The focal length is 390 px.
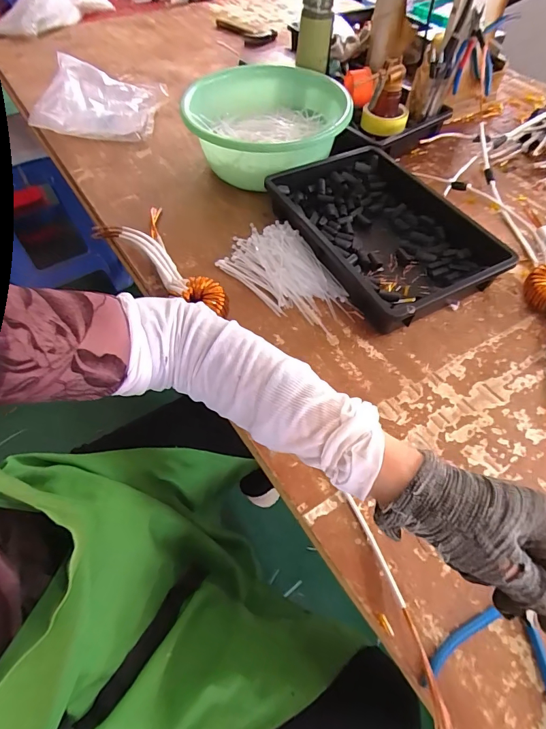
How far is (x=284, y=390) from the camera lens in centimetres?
28.5

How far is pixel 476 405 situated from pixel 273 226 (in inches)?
16.78

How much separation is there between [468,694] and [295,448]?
281 mm

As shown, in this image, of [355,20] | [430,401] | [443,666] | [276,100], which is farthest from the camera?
[355,20]

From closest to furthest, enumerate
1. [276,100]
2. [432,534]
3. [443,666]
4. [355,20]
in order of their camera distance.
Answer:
[432,534] → [443,666] → [276,100] → [355,20]

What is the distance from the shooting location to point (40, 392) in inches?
10.19

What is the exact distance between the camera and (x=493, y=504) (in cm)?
23.0

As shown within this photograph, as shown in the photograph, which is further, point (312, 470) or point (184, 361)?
point (312, 470)

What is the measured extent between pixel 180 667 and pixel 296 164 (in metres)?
0.749

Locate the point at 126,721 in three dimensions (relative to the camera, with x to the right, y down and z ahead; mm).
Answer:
(-144, 352, 384)

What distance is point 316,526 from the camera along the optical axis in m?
0.421

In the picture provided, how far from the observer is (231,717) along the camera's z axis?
0.430m

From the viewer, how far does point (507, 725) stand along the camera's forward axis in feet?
1.090

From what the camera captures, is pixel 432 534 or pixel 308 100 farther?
pixel 308 100

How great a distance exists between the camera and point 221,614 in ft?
1.703

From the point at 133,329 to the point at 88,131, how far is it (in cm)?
77.8

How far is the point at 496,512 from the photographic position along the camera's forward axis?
228 millimetres

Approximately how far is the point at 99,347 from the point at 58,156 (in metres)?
0.765

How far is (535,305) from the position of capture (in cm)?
59.1

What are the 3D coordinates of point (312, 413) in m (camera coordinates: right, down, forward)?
(0.028, 0.035, 0.278)

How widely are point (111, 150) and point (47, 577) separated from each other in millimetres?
823

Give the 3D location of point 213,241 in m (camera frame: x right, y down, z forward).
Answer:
(-0.103, -0.213, 0.674)

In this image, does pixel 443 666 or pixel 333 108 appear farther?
pixel 333 108
